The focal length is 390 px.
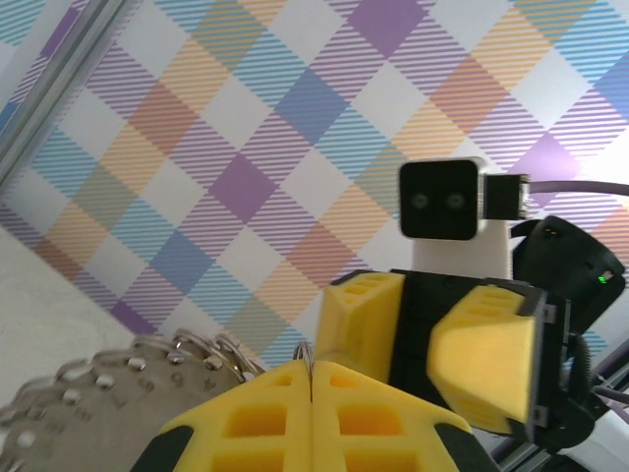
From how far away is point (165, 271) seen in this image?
69.4 cm

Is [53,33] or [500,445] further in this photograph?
[500,445]

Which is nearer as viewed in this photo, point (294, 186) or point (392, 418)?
point (392, 418)

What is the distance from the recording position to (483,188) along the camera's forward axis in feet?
0.637

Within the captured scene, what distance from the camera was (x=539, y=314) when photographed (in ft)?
0.458

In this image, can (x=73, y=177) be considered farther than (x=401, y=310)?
Yes

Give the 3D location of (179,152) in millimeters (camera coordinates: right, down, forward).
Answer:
(-219, -143, 651)

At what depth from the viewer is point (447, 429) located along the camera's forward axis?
0.062 m

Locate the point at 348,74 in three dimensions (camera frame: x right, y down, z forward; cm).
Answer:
(6.3, -25.8, 61.0)

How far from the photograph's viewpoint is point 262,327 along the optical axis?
704 mm

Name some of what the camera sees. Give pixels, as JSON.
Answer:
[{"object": "links", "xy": [111, 351]}]

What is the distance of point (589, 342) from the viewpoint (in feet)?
2.234

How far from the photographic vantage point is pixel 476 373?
0.384 feet

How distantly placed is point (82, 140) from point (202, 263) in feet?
0.963

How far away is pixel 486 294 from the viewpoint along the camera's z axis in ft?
0.506

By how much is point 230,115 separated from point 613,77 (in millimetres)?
601

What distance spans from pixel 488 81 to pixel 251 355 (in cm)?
61.6
